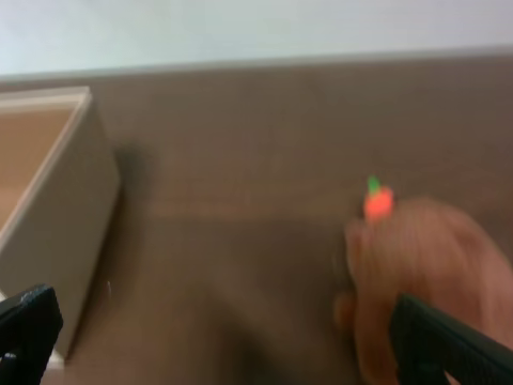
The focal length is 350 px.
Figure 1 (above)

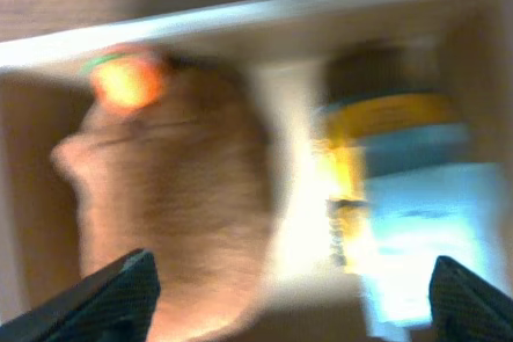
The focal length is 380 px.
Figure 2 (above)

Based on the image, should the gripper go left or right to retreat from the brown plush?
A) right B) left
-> A)
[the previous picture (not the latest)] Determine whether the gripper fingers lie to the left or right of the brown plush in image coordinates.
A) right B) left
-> B)
